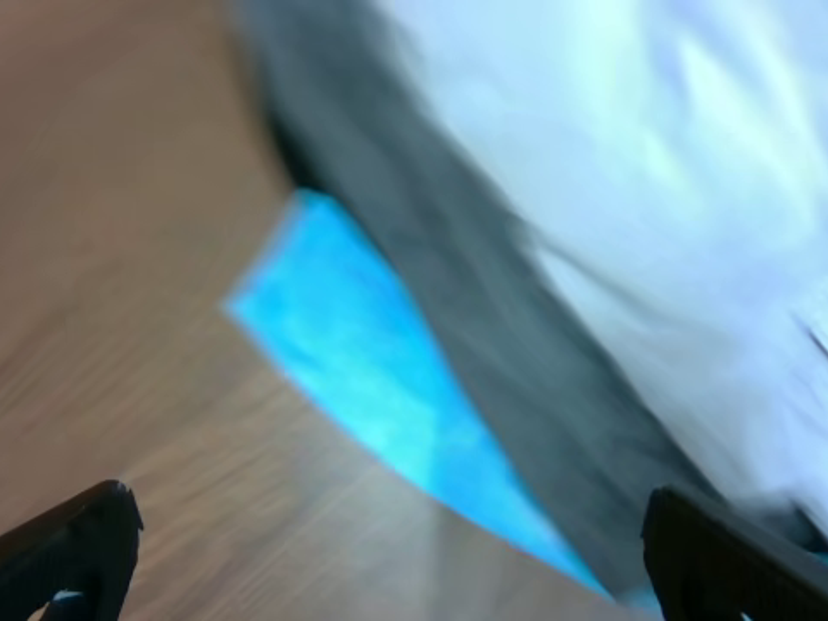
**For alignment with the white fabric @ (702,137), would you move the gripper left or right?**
right

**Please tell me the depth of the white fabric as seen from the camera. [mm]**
roughly 230 millimeters

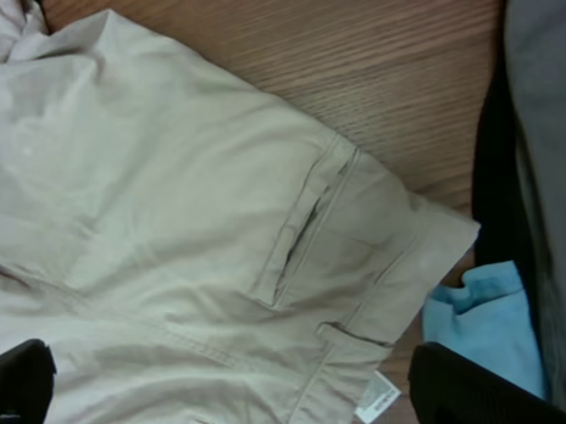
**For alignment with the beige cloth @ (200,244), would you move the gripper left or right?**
left

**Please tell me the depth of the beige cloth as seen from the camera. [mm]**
roughly 317 millimeters

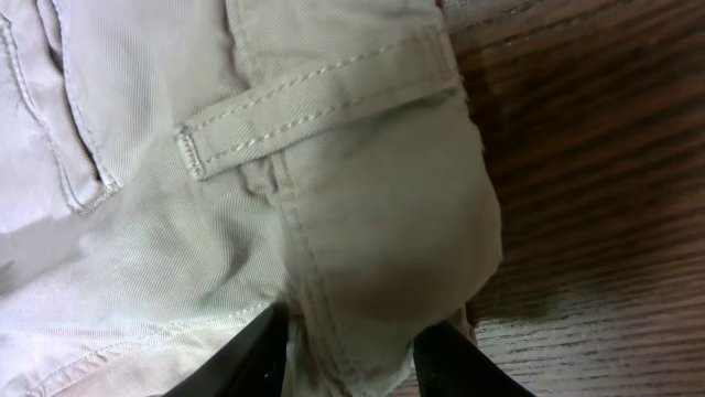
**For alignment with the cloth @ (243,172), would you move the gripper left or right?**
left

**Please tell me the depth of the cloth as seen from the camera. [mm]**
roughly 83 millimeters

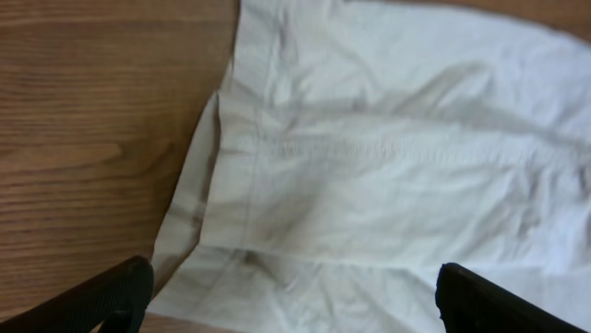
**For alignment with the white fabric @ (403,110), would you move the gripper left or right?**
right

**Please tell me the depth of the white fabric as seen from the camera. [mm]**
roughly 256 millimeters

